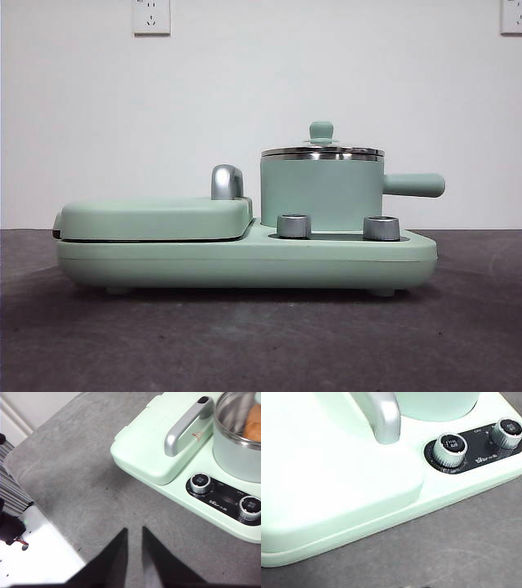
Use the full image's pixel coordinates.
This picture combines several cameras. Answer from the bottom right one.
> Depth to pixel (436, 459), please. Round it. Answer in a sentence.
I'd say 41cm.
> Check: pixel (470, 450) nearer than 27cm to camera? True or false?
false
> 22cm — is pixel (264, 448) closer than that to the camera? True or false?
false
> Tell me if pixel (332, 465) is beyond 20cm from the camera. True or false?
true
> does the camera sit more than 70cm from pixel (275, 558)
True or false?
false
> What's the range from the camera to pixel (373, 566)? Round it. Tell me briefly.
Depth: 40cm.
